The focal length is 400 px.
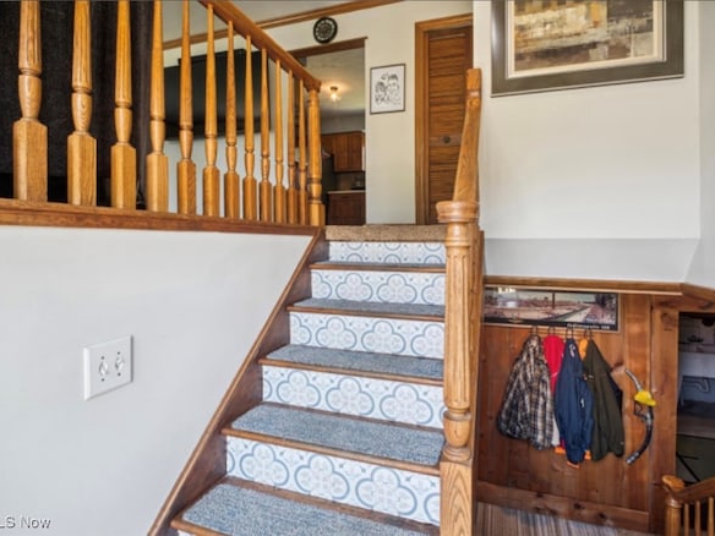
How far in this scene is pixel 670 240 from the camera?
204 centimetres

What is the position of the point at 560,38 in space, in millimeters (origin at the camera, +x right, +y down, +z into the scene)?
(1103, -1247, 2129)

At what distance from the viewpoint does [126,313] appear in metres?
1.08

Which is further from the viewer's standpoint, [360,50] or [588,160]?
[360,50]

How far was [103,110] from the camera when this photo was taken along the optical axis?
1205 mm

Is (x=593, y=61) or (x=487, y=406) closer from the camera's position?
(x=593, y=61)

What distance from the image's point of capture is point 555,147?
217 centimetres

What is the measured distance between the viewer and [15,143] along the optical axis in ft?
2.79

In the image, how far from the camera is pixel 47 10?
106 centimetres

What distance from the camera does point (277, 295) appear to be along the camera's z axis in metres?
1.85

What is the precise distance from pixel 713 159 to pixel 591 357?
1.66 metres

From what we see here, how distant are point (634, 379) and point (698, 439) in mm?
2157

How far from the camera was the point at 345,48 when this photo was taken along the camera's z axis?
3635 mm

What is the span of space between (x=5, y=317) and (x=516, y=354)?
10.3 feet

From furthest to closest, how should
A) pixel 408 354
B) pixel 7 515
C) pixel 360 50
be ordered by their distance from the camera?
pixel 360 50 > pixel 408 354 > pixel 7 515

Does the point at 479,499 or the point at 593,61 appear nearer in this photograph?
the point at 593,61

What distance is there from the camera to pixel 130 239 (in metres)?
1.08

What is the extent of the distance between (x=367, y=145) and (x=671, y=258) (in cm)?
243

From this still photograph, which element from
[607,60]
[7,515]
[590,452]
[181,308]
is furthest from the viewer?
[590,452]

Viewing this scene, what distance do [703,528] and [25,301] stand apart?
444 cm

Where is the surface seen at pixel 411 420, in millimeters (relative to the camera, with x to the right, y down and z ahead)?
(204, 566, 1474)

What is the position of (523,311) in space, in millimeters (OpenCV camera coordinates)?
(1348, 353, 3187)

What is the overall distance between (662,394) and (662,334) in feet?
1.45
